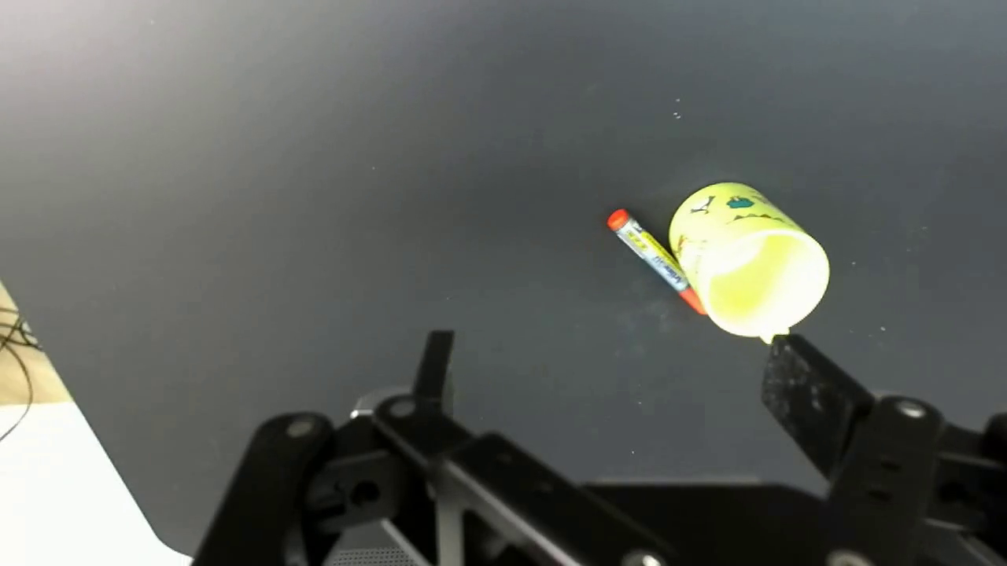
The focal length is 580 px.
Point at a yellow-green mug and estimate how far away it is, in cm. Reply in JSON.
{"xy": [753, 260], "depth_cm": 47.1}
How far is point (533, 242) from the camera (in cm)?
48.9
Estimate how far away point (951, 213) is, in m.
0.487
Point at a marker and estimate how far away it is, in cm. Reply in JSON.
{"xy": [627, 229], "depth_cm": 46.5}
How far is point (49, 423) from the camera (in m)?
1.326
